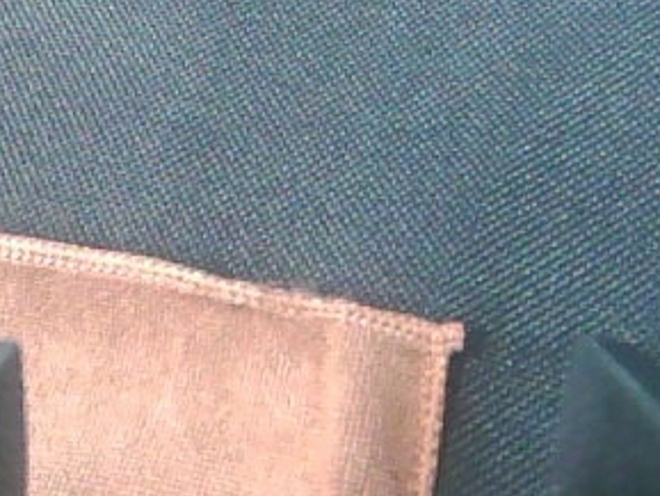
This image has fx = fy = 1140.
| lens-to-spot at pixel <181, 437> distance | 21.3 cm. |
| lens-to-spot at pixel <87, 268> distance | 22.8 cm. |
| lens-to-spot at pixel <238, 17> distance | 24.6 cm. |
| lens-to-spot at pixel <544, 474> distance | 20.4 cm. |
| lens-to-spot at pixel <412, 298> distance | 21.8 cm. |
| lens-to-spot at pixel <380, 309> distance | 21.8 cm. |
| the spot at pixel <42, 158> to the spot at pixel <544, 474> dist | 11.8 cm. |
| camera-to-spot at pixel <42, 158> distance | 23.9 cm. |
